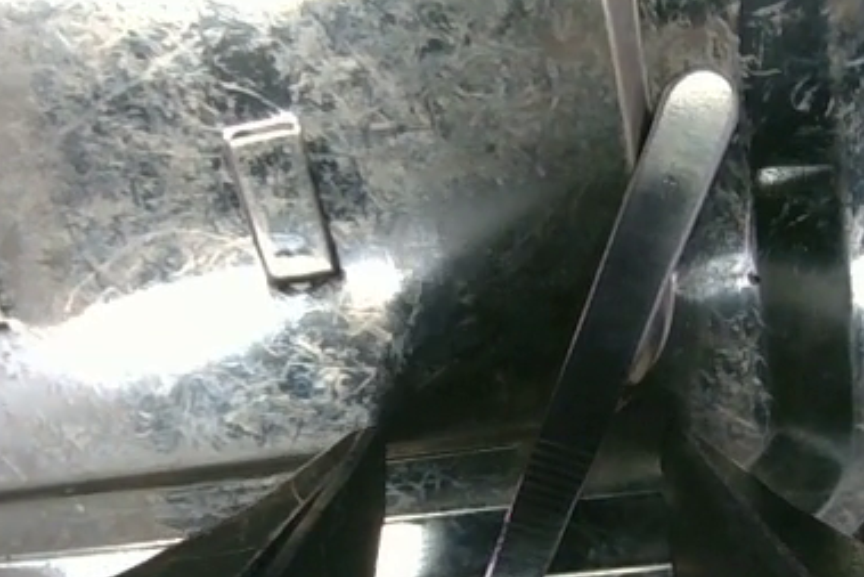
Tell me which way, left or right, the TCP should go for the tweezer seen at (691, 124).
right
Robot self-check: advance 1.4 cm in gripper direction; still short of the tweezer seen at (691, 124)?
yes
